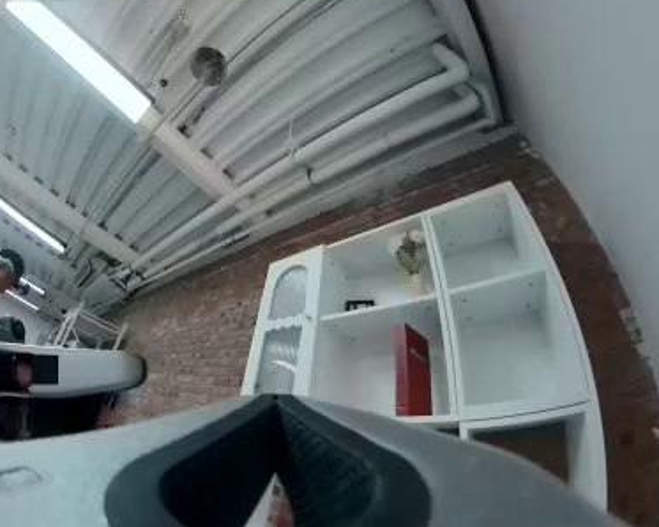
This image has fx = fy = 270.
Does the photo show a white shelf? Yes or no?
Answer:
Yes.
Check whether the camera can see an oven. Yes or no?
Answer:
No.
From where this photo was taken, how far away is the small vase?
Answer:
~0.884 m.
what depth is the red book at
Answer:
~0.696 m.
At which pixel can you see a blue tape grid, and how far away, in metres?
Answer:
Not visible.
